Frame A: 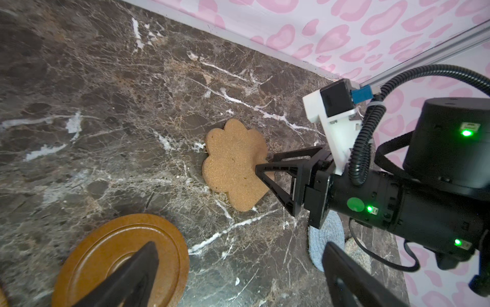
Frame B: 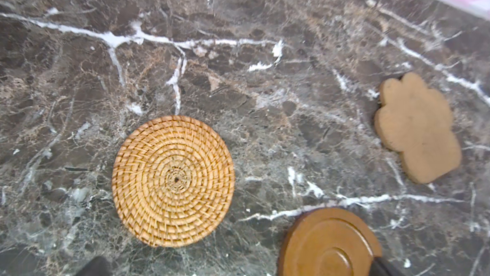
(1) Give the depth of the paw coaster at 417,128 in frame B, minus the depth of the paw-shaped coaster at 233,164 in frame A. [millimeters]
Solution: 90 millimeters.
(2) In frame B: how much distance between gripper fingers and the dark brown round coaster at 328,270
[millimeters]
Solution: 210 millimeters.
